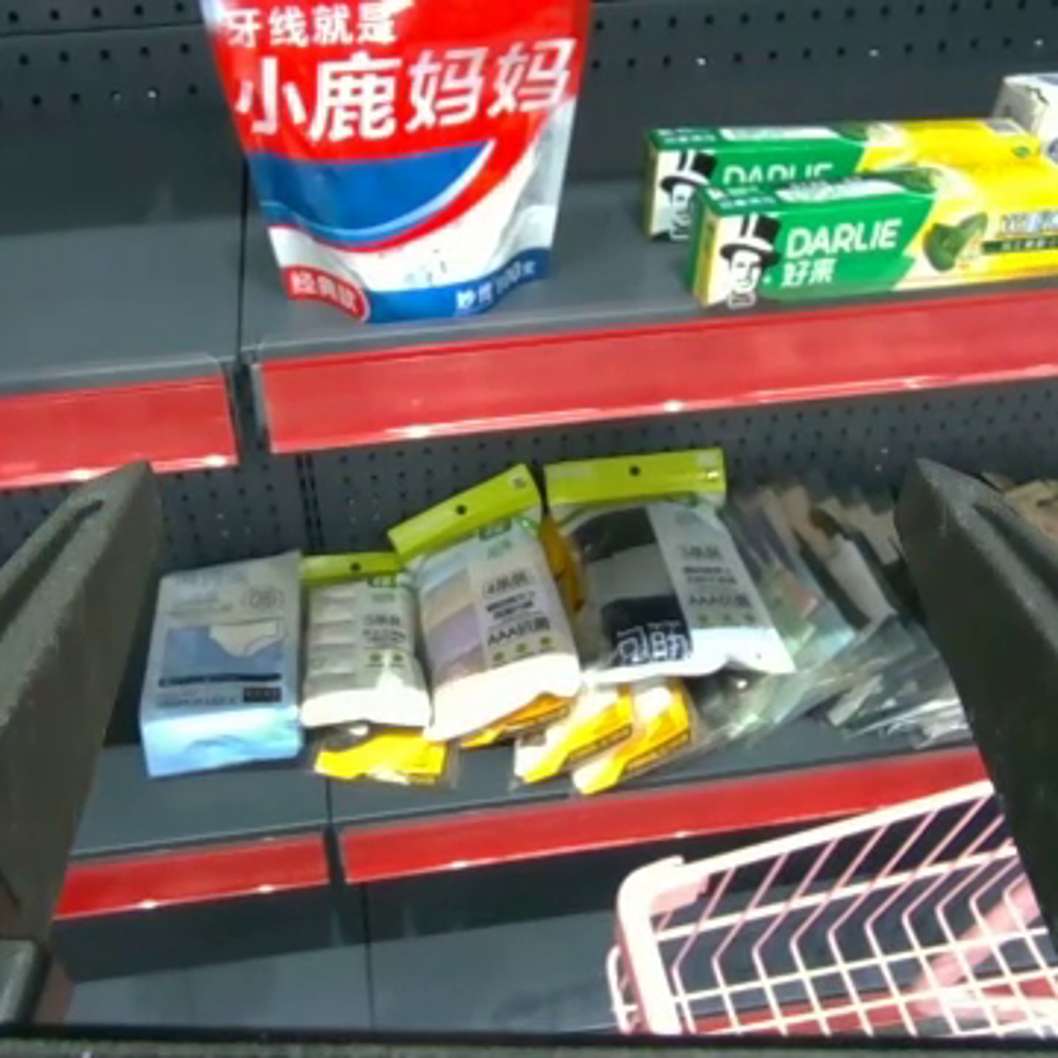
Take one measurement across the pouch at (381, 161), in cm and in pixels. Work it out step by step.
Physical size: about 13.1 cm
Edge pixels: (248, 161), (565, 161)
Size in pixels = 565 - 248 = 317 px
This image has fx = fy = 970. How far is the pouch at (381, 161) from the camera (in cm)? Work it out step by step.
Distance = focal length * physical size / size in pixels = 970 * 13.1 / 317 = 40.1 cm
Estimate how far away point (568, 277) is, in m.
0.449
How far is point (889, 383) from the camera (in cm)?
44.4
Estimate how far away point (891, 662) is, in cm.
77.3
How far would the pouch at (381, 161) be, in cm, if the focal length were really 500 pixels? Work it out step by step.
Distance = focal length * physical size / size in pixels = 500 * 13.1 / 317 = 20.7 cm
